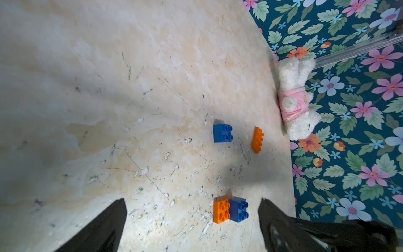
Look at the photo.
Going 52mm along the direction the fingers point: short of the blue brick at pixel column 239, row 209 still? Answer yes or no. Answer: Yes
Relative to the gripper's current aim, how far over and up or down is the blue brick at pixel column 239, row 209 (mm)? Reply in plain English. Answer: Go 77mm to the right and 140mm down.
